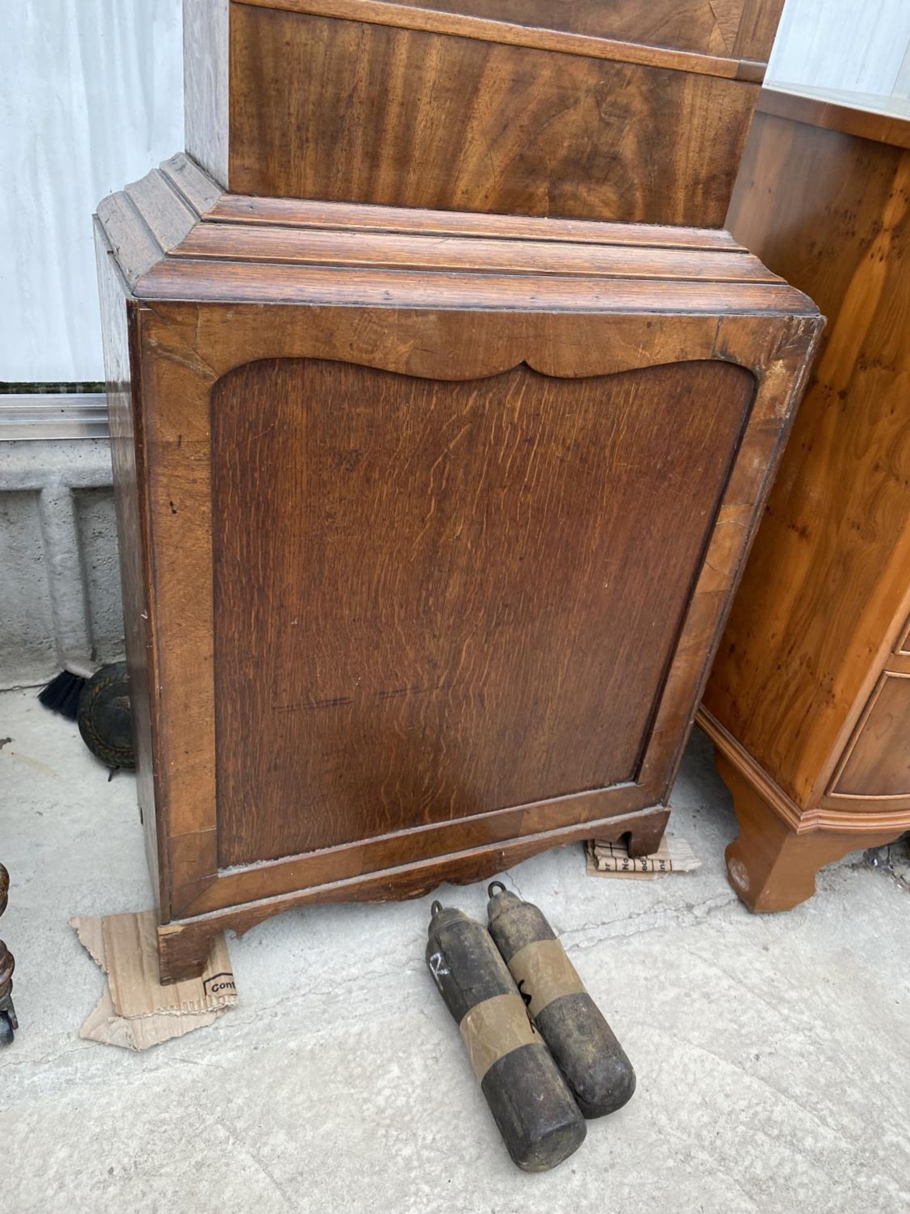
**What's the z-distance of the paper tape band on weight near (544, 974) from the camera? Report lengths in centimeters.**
Measured from the camera, the paper tape band on weight near (544, 974) is 102.3cm away.

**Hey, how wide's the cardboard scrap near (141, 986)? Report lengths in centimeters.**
The estimated width of the cardboard scrap near (141, 986) is 14.0cm.

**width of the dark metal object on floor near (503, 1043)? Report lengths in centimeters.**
The dark metal object on floor near (503, 1043) measures 5.3cm across.

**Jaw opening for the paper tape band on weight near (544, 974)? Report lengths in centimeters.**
For the paper tape band on weight near (544, 974), the width is 5.0cm.

